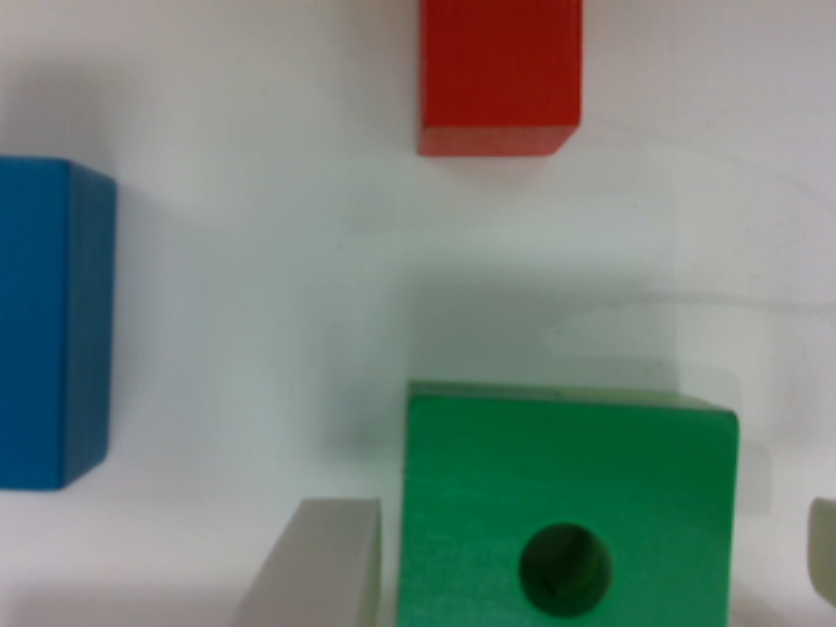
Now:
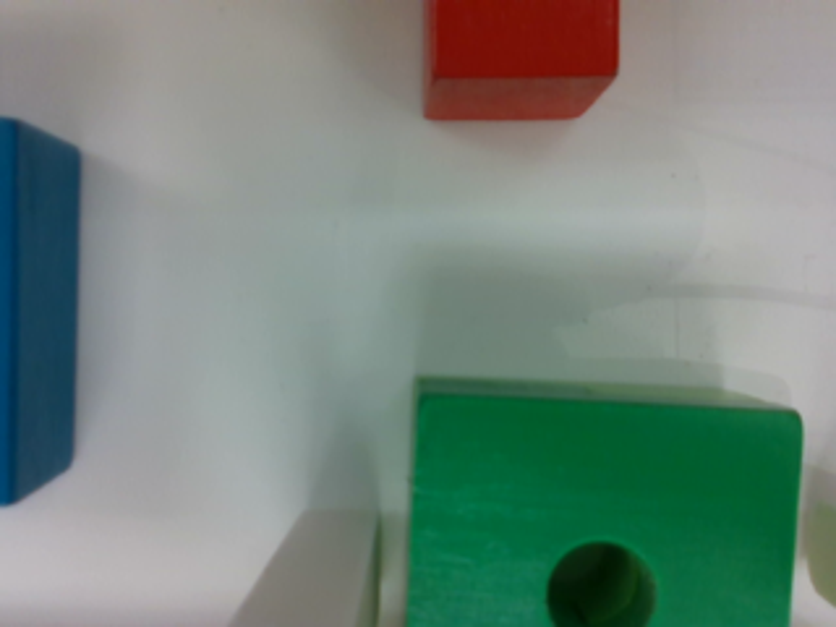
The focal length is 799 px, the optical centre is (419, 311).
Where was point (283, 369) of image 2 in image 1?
[293, 373]
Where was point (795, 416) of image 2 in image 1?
[732, 416]
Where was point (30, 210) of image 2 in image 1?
[77, 237]
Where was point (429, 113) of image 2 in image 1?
[421, 151]
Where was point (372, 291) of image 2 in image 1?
[371, 304]
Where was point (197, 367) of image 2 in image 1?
[217, 371]
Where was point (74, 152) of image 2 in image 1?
[112, 184]
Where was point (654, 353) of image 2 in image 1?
[620, 360]
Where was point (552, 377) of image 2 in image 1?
[530, 381]
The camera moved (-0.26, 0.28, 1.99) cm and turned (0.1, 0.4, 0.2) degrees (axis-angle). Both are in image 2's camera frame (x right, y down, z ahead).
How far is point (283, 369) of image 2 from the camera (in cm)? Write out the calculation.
In image 1: (293, 373)
Lens distortion: small
With the camera's turn undone = (293, 373) rotated by (-0.1, -0.4, -0.2) degrees = (287, 375)
Shift in y = 375 - 369 = 6 px, too small to triangulate
Depth by eye: about 14.7 cm
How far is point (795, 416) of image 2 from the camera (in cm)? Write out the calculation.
In image 1: (732, 416)
Lens distortion: small
With the camera's turn undone = (732, 416) rotated by (-0.1, -0.4, -0.2) degrees = (726, 416)
Shift in x = 726 - 795 = -69 px
Pixels from centre = 726 - 419 = 307 px
Depth = (focal length * move right - pixels from centre * move ahead) / shift = (799 * (-0.26) - 307 * 1.99) / (-69) = (-207.74 - 610.93) / (-69) = -818.67 / (-69) = 11.9 cm
